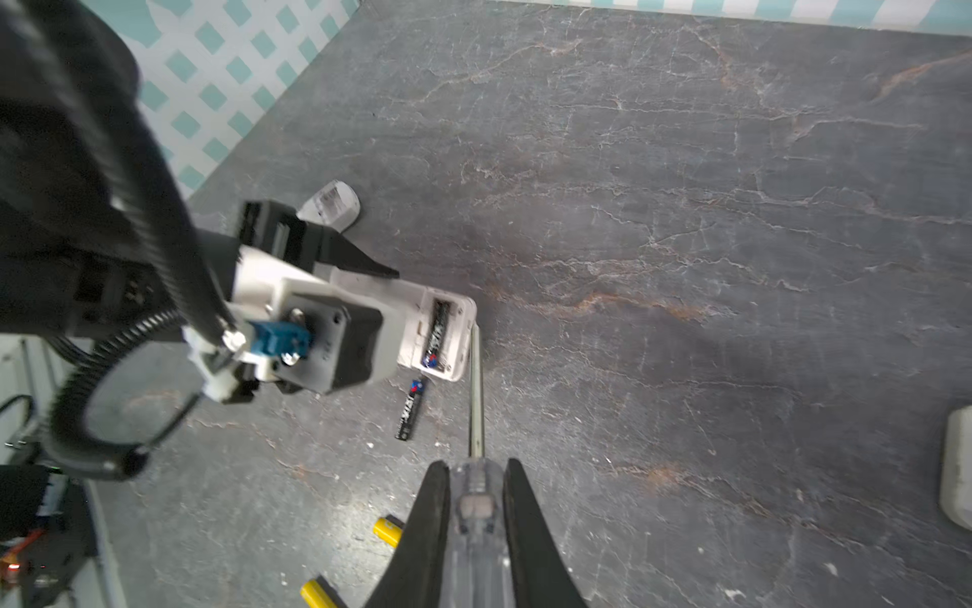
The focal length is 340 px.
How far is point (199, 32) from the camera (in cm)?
51.7
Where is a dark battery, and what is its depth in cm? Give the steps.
Location: (440, 309)
Opposite edges: (429, 367), (443, 301)
Apparent span = sqrt((443 - 429)^2 + (367 - 301)^2) = 67 px
Actual span: about 4.4 cm
Depth = focal length * actual span / apparent span = 340 * 4.4 / 67 = 22.3 cm
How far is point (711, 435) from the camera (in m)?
0.20
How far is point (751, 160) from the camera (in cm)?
26.3
